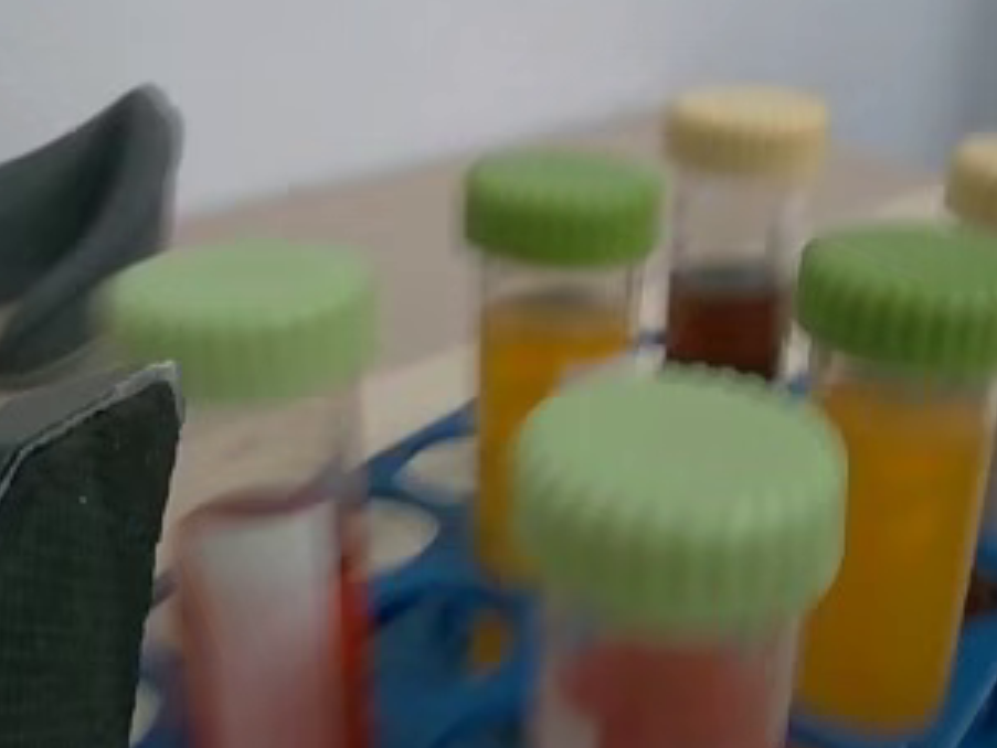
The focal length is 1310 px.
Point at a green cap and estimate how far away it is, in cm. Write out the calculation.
Location: (680, 491)
Endpoints: (515, 501), (842, 501)
Size in pixels = 842 - 515 = 327 px
Actual size ≈ 3.2 cm
Depth = focal length × actual size / size in pixels = 1310 × 3.2 / 327 = 12.8 cm
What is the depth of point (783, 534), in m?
0.12
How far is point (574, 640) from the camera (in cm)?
13.2
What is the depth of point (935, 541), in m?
0.19
